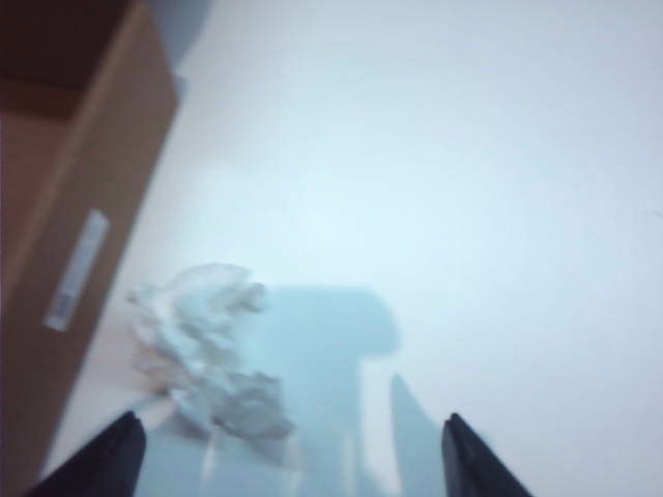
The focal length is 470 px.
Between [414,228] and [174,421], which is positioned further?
[414,228]

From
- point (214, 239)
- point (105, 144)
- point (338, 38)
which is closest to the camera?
point (105, 144)

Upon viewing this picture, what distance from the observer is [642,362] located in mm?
194

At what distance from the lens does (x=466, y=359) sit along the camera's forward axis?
7.53 inches

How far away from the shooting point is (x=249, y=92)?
0.233m

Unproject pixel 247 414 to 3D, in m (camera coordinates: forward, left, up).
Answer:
(0.171, 0.033, -0.061)

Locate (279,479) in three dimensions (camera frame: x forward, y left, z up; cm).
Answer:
(17.3, 2.1, -8.5)

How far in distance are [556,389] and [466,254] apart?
6.5cm

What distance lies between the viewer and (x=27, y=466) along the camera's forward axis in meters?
0.157

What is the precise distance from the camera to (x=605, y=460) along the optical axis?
180 mm

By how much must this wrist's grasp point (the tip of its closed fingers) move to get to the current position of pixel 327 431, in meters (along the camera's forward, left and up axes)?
(0.084, -0.005, -0.033)

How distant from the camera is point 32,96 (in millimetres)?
223

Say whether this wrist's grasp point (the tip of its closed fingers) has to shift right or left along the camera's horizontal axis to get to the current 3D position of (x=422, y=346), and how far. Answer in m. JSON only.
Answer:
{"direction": "right", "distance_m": 0.043}

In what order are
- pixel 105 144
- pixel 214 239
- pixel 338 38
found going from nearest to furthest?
pixel 105 144 < pixel 214 239 < pixel 338 38

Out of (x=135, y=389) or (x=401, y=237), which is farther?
(x=401, y=237)

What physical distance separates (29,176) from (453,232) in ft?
0.620

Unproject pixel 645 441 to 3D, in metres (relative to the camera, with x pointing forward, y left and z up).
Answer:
(0.183, -0.120, -0.076)

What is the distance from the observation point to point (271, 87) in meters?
0.235

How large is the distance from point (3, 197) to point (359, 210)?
0.155 m

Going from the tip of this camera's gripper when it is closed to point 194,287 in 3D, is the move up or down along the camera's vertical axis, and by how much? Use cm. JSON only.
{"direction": "up", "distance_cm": 2.2}

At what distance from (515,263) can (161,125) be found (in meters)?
0.168

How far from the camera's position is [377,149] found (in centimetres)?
22.5

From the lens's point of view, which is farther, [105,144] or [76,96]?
[76,96]

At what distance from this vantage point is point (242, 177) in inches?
8.51

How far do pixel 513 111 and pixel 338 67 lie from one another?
0.091 metres

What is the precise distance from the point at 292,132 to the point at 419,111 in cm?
6.3

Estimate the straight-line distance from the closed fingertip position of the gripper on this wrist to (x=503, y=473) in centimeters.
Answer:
4.0
